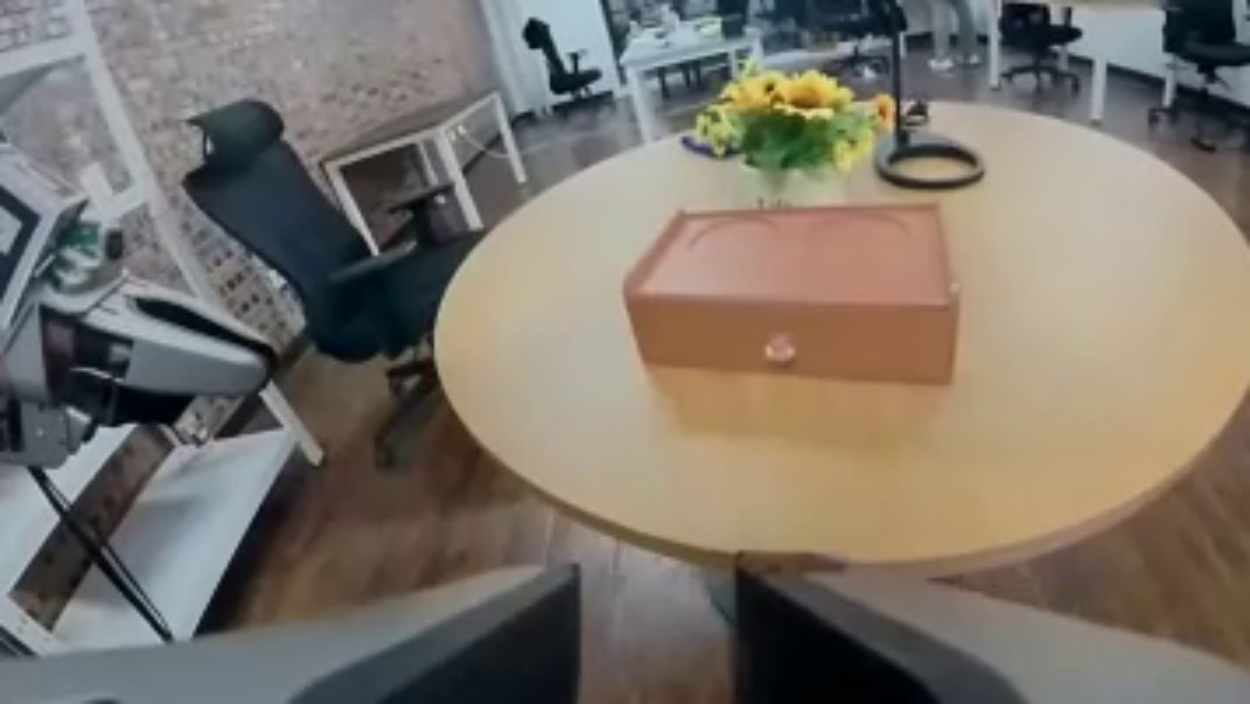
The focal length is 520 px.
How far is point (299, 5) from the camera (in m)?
2.495
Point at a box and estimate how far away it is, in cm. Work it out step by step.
Position in the image: (793, 292)
Edges: (625, 294), (957, 294)
Apparent span = 957 - 625 = 332 px
Actual span ~ 23.2 cm
Depth = focal length * actual span / apparent span = 520 * 23.2 / 332 = 36.3 cm
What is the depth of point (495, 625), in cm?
7.7
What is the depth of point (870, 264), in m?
0.357
